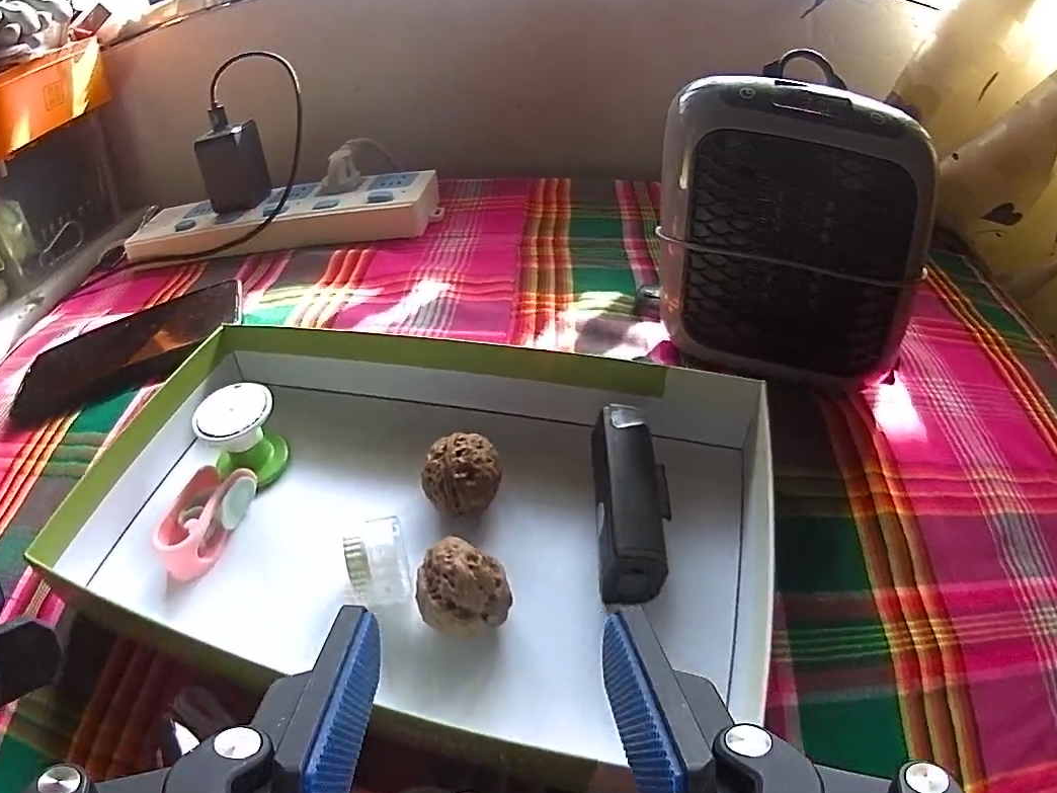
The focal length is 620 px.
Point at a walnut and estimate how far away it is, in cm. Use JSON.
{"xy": [465, 592], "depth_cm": 17.2}
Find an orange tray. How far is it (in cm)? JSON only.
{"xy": [14, 108], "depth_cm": 35.4}
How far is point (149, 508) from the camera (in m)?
0.238
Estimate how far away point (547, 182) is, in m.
0.471
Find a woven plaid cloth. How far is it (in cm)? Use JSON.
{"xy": [987, 602], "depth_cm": 17.3}
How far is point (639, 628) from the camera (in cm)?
10.7
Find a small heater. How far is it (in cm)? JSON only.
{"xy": [796, 214], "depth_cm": 20.7}
